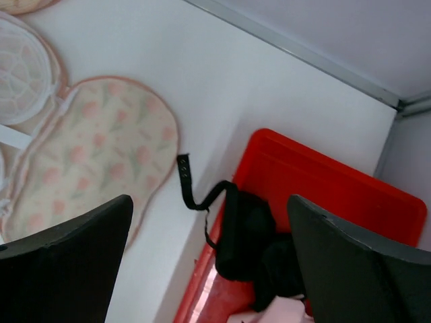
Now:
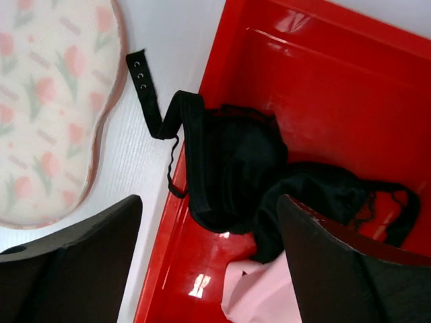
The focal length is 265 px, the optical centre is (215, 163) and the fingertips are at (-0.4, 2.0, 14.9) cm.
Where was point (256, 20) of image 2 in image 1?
[263, 147]
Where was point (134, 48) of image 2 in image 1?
[183, 152]
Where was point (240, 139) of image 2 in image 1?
[248, 213]
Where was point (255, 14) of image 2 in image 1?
[265, 145]
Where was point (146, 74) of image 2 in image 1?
[187, 168]
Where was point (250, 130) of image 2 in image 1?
[254, 209]
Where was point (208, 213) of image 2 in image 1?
[228, 262]
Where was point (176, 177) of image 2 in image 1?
[212, 233]
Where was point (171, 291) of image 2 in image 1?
out of view
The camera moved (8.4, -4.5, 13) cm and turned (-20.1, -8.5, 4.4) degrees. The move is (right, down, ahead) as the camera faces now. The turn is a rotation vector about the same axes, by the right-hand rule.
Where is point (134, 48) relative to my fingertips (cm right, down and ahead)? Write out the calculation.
Same point in image 1: (183, 152)
Lens distortion: small
Corrected for the turn = (183, 152) rotated by (20.1, 8.5, -4.4) degrees = (217, 55)
Disparity in x = 217 - 134 = 83 px
Pixels from centre = 217 - 215 = 2 px
Depth = (focal length * move right - pixels from centre * move ahead) / disparity = (265 * 8.4 - 2 * 13) / 83 = (2226 - 26) / 83 = 2200 / 83 = 26.5 cm
Right of the camera ~ -8.2 cm
Down from the camera ~ -11.7 cm
Offset = (right, down, depth) - fingertips = (-8.2, -11.7, 26.5) - (-0.4, 2.0, 14.9) = (-7.8, -13.7, 11.6) cm
Between the fingers? no
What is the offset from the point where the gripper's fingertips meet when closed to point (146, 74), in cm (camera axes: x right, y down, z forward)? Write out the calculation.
Same point in image 1: (187, 168)
Lens distortion: small
Corrected for the turn = (187, 168) rotated by (20.1, 8.5, -4.4) degrees = (223, 73)
Disparity in x = 223 - 146 = 77 px
Pixels from centre = 223 - 215 = 8 px
Depth = (focal length * move right - pixels from centre * move ahead) / disparity = (265 * 8.4 - 8 * 13) / 77 = (2226 - 104) / 77 = 2122 / 77 = 27.6 cm
Right of the camera = (x - centre x) * depth / focal length = (146 - 215) * 27.6 / 265 = -7.2 cm
Down from the camera = (y - centre y) * depth / focal length = (74 - 163) * 27.6 / 265 = -9.3 cm
Offset = (right, down, depth) - fingertips = (-7.2, -9.3, 27.6) - (-0.4, 2.0, 14.9) = (-6.8, -11.3, 12.7) cm
Between the fingers? no
